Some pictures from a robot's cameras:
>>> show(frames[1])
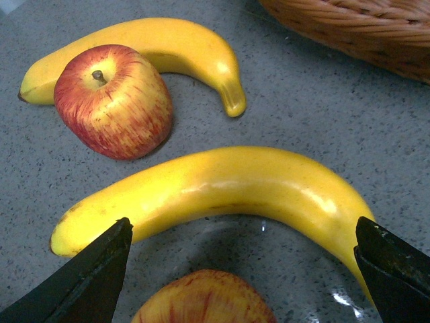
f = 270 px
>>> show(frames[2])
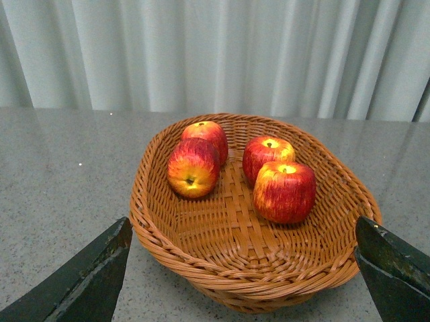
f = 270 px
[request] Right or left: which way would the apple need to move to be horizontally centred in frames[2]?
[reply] left
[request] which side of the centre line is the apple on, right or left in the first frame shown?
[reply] left
